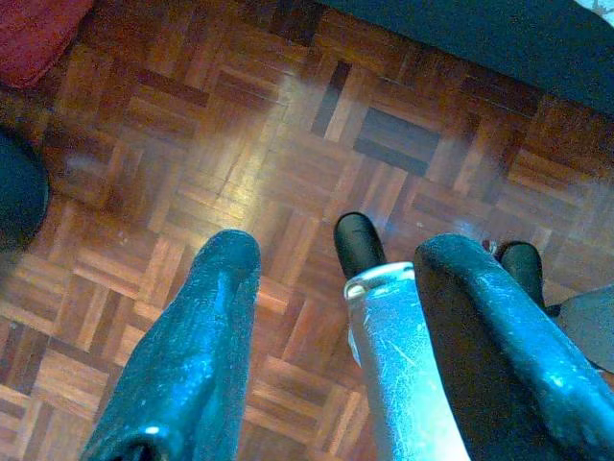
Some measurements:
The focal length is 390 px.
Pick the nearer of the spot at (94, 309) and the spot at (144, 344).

The spot at (144, 344).

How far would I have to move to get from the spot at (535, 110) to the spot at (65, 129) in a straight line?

80.2 cm.

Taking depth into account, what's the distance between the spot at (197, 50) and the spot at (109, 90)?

16.8 cm.

